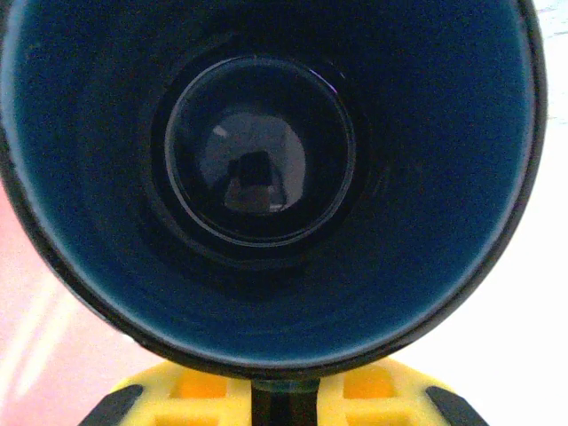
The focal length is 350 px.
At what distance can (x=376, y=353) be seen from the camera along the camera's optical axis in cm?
5.9

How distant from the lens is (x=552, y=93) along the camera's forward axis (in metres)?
0.25

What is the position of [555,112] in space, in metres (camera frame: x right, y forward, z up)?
(0.192, 0.245, 0.074)

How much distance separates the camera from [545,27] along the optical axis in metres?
0.26

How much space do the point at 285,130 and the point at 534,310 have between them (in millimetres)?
216

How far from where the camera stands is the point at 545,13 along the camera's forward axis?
0.26 metres

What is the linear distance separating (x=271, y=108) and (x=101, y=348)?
0.27 metres

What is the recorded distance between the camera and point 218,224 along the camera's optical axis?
13.3cm

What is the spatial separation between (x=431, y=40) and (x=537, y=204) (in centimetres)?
21.6

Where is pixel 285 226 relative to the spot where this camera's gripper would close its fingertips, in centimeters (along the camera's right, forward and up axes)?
(0.0, 3.9, 3.2)

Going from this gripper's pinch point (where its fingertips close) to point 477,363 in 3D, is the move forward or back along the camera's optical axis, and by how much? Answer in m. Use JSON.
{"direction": "forward", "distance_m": 0.140}

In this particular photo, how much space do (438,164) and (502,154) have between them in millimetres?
18

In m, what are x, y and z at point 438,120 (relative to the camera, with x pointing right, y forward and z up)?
(0.038, 0.085, 0.023)

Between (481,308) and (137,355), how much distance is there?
10.42 inches

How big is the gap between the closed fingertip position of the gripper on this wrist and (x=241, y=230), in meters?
0.05

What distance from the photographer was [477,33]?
0.07m

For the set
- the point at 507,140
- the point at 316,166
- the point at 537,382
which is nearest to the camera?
the point at 507,140

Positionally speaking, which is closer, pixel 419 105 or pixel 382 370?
pixel 382 370

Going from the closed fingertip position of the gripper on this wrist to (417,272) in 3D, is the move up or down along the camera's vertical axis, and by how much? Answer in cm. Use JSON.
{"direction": "up", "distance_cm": 2.4}

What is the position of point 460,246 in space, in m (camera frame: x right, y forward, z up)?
(0.034, 0.068, -0.006)

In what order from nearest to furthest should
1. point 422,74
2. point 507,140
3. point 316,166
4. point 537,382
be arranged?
1. point 507,140
2. point 422,74
3. point 316,166
4. point 537,382

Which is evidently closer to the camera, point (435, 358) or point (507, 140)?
point (507, 140)

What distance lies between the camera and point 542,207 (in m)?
0.24

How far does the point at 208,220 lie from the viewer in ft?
0.43

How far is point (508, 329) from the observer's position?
0.761 ft
